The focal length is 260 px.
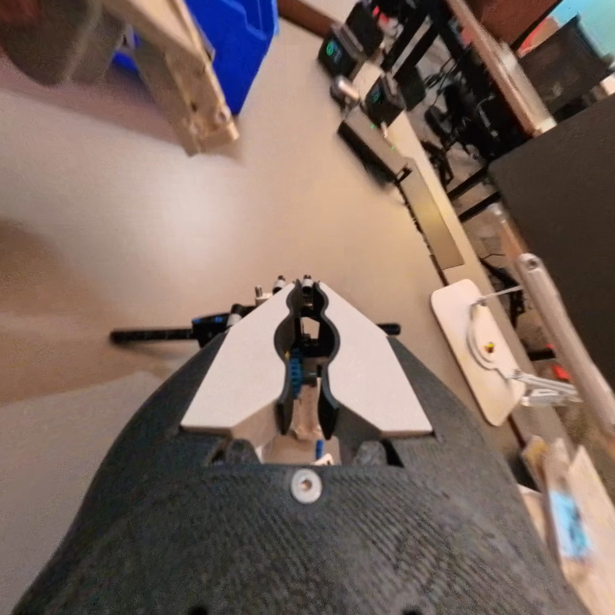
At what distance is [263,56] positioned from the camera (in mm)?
274

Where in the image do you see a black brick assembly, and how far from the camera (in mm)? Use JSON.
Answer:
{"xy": [156, 332], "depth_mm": 182}

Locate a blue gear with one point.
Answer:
(294,366)

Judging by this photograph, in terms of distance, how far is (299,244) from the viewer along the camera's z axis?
313mm

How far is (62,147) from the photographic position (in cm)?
21.1

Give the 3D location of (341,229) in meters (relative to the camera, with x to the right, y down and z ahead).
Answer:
(0.047, -0.109, 0.362)

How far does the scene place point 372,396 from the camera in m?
0.072

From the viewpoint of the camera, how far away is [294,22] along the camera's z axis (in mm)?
485

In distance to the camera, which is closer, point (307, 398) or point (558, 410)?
point (307, 398)

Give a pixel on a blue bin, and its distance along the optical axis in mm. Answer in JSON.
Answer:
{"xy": [246, 50], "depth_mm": 266}

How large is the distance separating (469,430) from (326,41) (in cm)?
63.5

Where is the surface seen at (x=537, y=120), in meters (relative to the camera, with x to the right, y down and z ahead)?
(1.206, -0.980, 1.352)

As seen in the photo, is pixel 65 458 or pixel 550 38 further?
pixel 550 38

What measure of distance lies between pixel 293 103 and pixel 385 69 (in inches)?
87.85

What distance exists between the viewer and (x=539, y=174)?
29.7 centimetres

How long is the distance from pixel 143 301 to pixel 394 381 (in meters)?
0.207

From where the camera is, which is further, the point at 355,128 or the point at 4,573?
the point at 355,128

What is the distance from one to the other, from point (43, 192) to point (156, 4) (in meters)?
0.170

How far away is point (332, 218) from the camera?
359 mm

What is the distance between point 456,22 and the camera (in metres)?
1.441
